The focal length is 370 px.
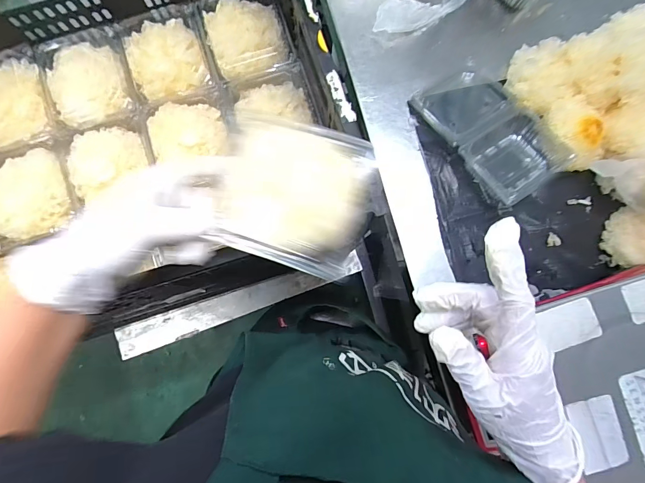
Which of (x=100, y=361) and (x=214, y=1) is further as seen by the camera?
(x=100, y=361)

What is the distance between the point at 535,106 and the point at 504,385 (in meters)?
0.49

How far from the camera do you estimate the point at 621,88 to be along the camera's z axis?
1.765 ft

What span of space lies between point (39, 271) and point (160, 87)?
32.3 centimetres

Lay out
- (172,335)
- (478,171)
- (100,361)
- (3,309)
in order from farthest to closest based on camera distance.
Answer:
(100,361)
(172,335)
(478,171)
(3,309)

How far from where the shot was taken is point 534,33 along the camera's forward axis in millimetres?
631

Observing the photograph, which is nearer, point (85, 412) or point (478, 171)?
point (478, 171)

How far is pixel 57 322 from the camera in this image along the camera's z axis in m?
0.28

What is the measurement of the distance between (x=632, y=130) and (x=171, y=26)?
2.239ft

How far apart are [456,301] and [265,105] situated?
0.35 meters

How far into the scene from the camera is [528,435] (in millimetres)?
257

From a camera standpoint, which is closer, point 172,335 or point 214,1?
point 214,1

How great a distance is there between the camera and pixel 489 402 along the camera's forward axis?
10.07 inches

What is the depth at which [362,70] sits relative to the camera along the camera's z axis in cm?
61.2

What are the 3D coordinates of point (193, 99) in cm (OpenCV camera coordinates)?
(-17.7, -19.5, 50.2)

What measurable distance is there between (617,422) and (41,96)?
83.6 cm

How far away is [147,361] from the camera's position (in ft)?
4.13

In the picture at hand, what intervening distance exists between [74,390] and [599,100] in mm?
1590

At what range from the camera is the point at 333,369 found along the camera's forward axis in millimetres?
295

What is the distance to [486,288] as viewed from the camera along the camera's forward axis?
275mm

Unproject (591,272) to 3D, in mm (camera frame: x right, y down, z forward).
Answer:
(430, 50, 586)

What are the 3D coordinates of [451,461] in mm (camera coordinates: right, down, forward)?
(88, 150, 249)

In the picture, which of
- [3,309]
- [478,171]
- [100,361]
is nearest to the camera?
[3,309]
